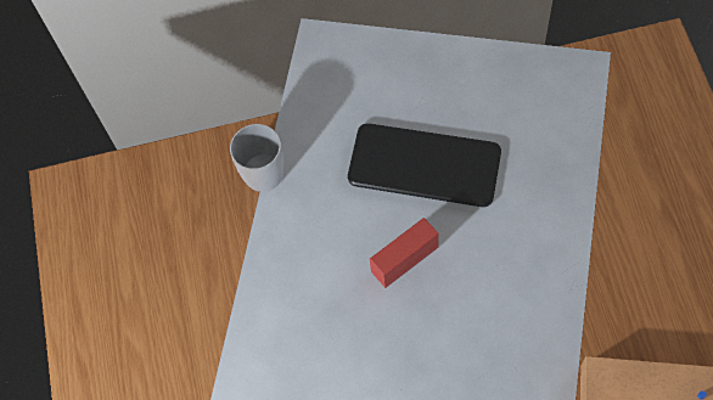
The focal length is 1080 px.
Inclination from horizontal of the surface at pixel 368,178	2°
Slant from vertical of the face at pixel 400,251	89°
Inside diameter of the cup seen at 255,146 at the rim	5 cm
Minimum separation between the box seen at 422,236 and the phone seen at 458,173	4 cm
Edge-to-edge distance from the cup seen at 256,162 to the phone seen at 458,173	6 cm
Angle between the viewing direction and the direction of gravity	24°
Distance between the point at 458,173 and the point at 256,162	20 cm
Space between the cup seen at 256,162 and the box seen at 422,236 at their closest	13 cm
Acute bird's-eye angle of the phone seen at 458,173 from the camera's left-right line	12°
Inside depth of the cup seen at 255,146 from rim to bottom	6 cm
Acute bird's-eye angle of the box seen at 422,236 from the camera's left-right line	38°
